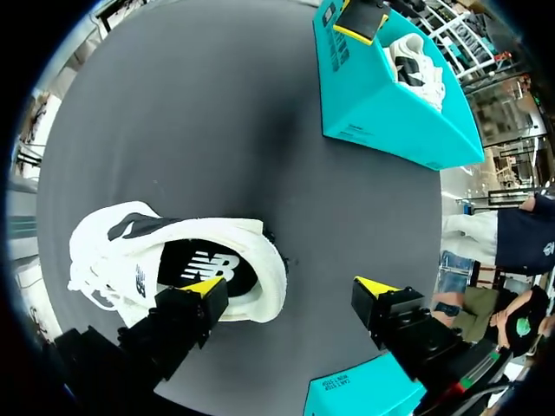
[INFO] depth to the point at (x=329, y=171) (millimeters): 238
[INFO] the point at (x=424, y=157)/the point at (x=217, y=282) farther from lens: point at (x=424, y=157)
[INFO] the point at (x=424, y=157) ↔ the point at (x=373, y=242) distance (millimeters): 187
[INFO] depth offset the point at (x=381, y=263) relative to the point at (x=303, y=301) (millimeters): 37
